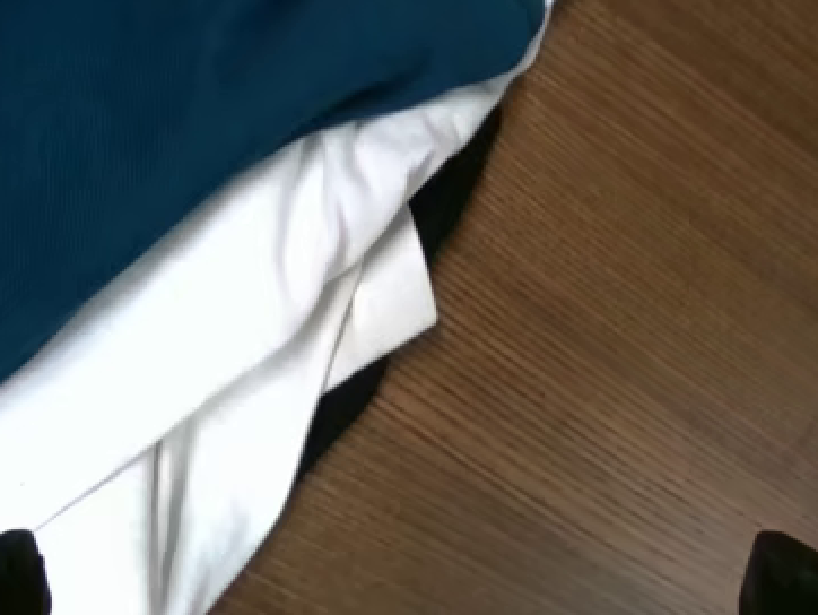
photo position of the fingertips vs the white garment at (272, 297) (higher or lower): lower
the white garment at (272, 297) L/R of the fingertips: left
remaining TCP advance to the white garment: 8 centimeters
